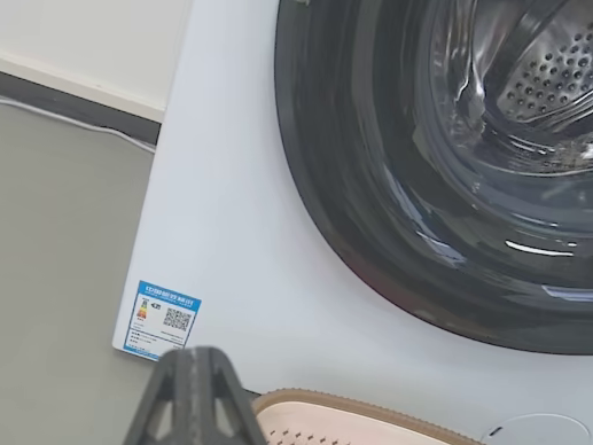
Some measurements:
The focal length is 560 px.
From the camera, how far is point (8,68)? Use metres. 1.172 m.
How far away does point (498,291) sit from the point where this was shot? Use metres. 0.505 m.
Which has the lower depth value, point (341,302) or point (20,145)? Point (341,302).
